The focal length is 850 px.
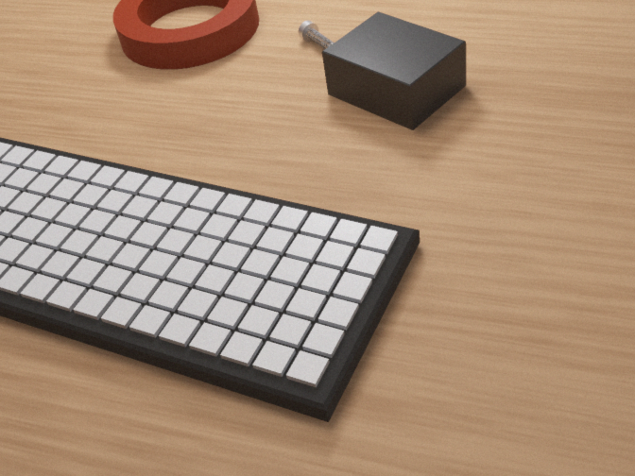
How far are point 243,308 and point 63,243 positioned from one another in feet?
0.44

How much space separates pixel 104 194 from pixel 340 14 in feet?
0.87

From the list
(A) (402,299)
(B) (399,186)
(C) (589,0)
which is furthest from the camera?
(C) (589,0)

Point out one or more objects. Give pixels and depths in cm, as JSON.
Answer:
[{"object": "keyboard", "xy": [150, 263], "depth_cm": 49.1}, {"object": "box", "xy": [395, 69], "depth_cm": 56.2}, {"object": "bolt", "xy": [313, 34], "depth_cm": 65.7}]

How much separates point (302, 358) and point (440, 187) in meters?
0.16

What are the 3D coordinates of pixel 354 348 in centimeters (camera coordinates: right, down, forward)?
(1.9, 5.6, 43.3)

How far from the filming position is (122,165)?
1.853 ft

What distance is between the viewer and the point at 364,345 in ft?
1.45

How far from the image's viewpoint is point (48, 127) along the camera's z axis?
632 mm

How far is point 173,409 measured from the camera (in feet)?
1.43

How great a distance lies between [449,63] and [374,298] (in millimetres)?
199

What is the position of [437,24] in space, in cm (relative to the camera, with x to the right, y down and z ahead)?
(9.4, -16.7, 66.5)

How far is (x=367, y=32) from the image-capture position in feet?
1.97

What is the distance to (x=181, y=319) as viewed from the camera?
1.500 feet

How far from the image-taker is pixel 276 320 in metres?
0.45

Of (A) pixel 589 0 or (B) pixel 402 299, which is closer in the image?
(B) pixel 402 299

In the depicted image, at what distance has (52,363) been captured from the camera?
47.0 centimetres

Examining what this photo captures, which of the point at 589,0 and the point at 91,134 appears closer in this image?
the point at 91,134
